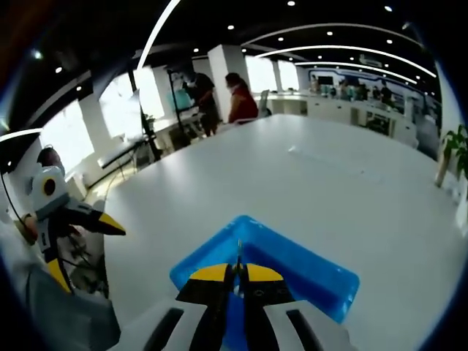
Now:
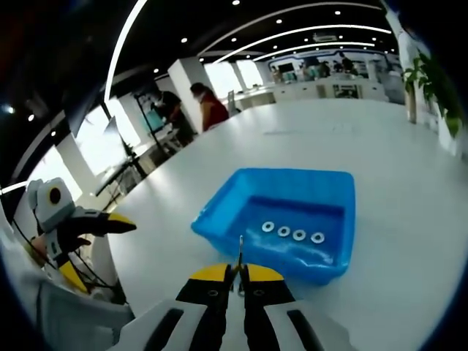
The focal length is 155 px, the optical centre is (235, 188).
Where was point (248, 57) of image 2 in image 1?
[290, 59]
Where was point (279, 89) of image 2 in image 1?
[314, 100]
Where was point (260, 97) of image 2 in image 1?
[293, 102]
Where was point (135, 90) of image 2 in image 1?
[171, 64]
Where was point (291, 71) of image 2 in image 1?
[330, 85]
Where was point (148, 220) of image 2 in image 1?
[146, 214]
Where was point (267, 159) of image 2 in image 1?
[283, 187]
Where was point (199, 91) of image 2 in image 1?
[233, 82]
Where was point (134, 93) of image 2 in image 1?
[167, 68]
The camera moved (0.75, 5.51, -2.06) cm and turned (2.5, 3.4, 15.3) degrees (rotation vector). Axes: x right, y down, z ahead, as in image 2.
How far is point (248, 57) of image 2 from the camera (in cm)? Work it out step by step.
Same point in image 1: (290, 59)
Lens distortion: too large to triangulate
Estimated depth: about 453.2 cm
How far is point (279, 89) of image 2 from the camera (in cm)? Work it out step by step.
Same point in image 1: (314, 100)
Lens distortion: too large to triangulate
Estimated depth: about 217.2 cm
